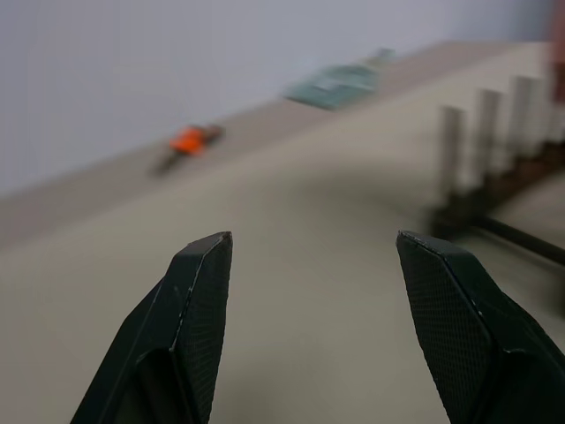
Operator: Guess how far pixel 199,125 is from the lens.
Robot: about 61.0 centimeters
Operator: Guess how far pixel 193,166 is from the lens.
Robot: about 45.6 centimeters
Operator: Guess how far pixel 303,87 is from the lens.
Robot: about 64.4 centimeters
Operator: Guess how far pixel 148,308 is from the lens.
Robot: about 6.6 centimeters
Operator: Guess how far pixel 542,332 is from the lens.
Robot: about 6.2 centimeters
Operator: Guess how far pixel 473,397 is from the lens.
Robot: about 6.5 centimeters
